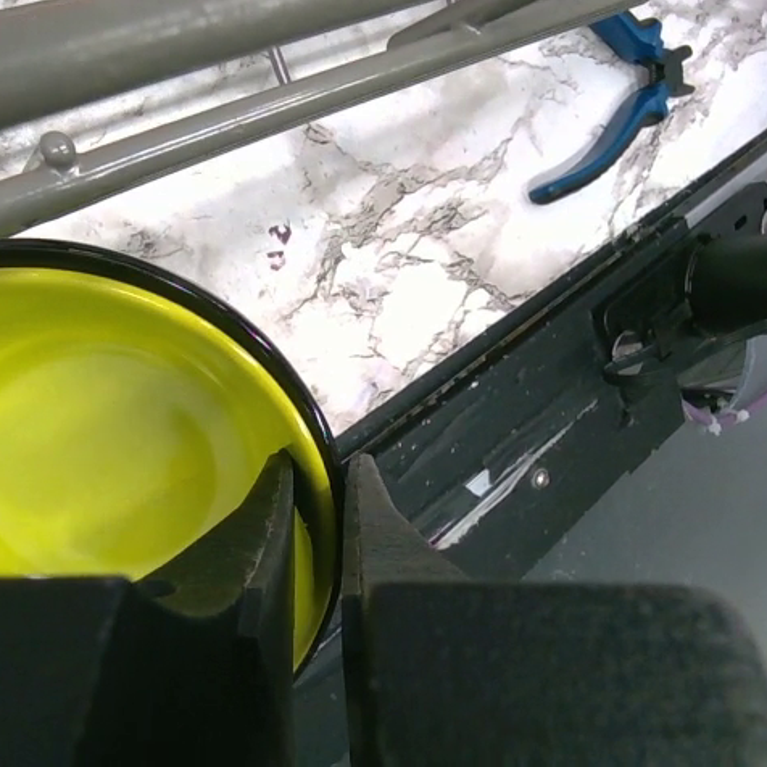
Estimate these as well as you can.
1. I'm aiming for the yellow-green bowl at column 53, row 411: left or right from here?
left
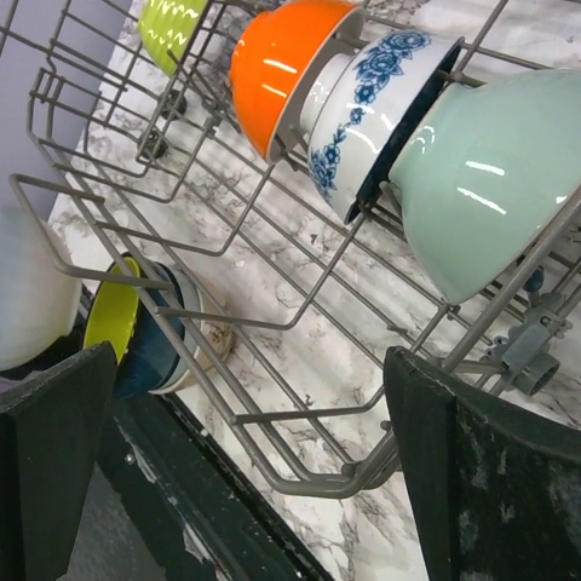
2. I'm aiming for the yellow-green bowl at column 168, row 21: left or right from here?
left
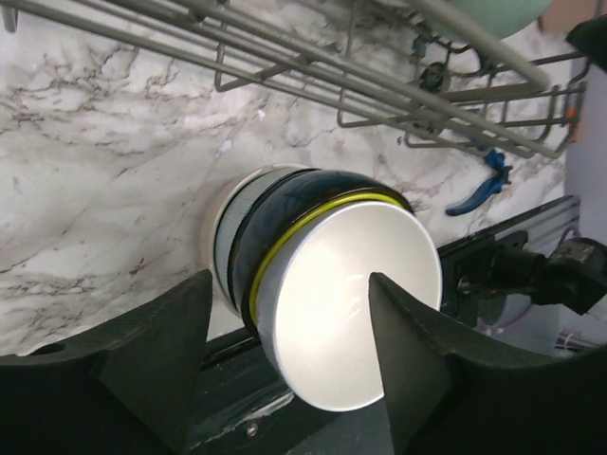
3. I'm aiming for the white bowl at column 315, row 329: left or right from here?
right
